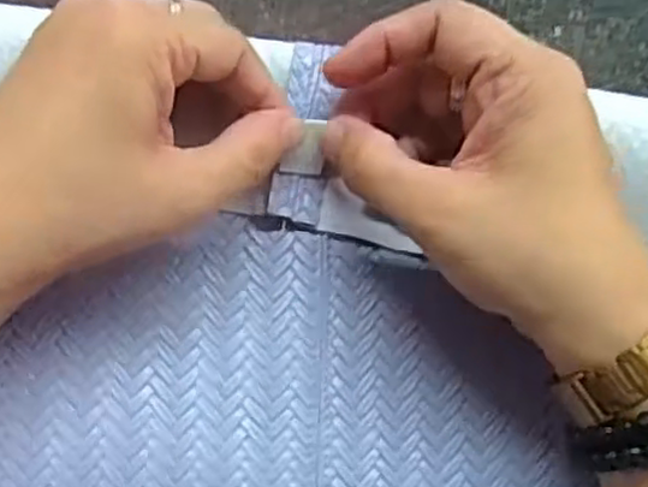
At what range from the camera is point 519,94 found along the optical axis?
0.27m

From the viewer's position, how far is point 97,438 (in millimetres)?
271

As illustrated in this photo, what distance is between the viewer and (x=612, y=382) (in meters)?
0.25

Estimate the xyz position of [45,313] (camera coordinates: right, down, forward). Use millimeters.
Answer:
(-101, 25, 281)

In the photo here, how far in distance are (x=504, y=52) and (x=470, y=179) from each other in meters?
0.04

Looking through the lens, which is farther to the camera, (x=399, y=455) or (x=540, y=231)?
(x=399, y=455)

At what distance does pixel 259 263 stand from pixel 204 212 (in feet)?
0.14

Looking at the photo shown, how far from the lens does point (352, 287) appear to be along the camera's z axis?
0.998ft

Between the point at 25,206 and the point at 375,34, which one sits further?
the point at 375,34

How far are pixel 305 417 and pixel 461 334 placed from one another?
0.223 feet

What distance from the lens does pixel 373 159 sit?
0.27 m

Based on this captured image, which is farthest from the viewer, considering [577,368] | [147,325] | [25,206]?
[147,325]

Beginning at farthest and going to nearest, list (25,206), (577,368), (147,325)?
1. (147,325)
2. (577,368)
3. (25,206)

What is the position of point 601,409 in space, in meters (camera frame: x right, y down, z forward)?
(0.087, 0.053, 0.258)

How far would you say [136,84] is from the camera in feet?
0.80

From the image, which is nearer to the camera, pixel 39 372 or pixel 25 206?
pixel 25 206

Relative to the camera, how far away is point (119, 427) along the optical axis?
274mm

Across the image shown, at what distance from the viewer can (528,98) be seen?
10.34 inches

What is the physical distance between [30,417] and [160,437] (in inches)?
1.84

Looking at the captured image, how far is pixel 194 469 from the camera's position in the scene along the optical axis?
0.899ft

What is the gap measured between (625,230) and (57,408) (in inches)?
7.76

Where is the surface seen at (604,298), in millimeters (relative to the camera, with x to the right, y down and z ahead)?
(84, 18, 253)

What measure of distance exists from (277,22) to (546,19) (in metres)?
0.11
